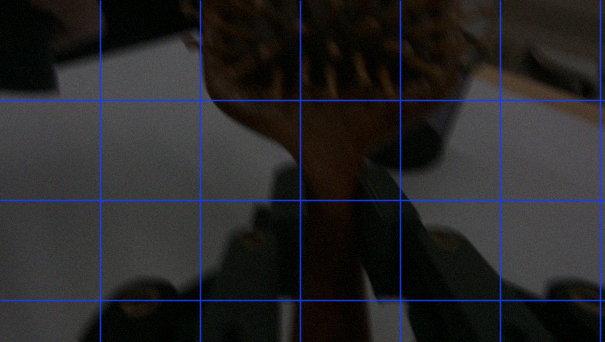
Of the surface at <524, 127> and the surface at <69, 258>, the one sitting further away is the surface at <524, 127>.
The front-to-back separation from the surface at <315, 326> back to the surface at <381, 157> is 19.3 cm.
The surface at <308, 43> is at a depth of 8.5 cm.
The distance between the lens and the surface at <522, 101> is 35.7 cm.
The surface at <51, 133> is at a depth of 31.2 cm.
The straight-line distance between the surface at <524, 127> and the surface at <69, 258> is 42.2 cm.
